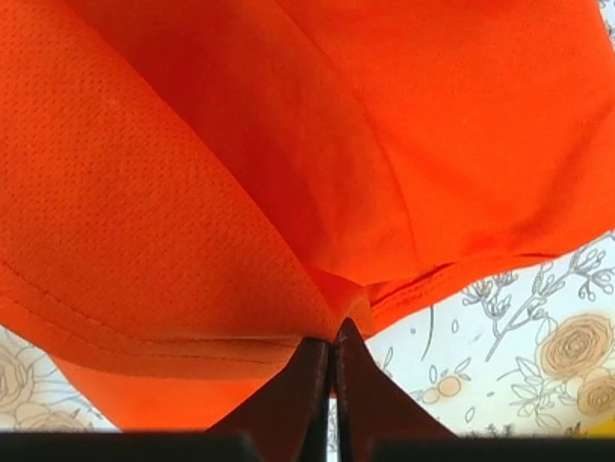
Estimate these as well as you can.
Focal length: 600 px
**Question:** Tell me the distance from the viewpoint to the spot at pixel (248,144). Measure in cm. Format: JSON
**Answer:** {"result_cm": 20.1}

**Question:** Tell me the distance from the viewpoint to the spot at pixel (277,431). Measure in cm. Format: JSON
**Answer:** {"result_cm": 7.7}

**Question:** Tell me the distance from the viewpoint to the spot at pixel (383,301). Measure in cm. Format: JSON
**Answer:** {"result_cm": 23.9}

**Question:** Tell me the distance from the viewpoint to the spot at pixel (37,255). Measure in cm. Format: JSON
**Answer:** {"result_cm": 15.2}

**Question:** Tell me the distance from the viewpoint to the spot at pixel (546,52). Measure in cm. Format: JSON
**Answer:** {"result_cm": 19.4}

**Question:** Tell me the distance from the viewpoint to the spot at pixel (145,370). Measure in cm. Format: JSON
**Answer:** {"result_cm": 16.4}

